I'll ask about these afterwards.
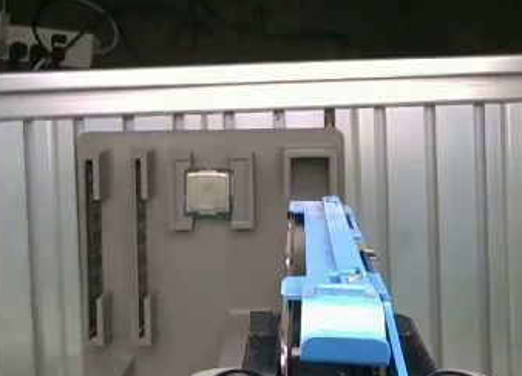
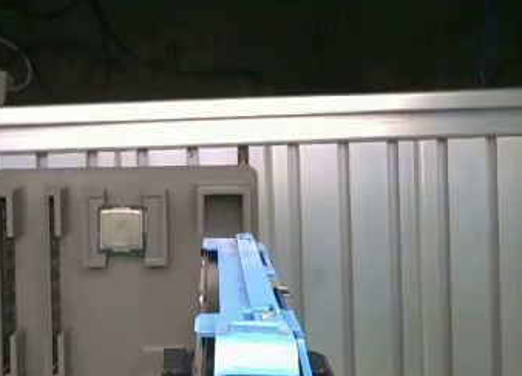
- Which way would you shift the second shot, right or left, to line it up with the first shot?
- Right.
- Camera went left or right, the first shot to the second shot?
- Right.
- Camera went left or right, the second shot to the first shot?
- Left.
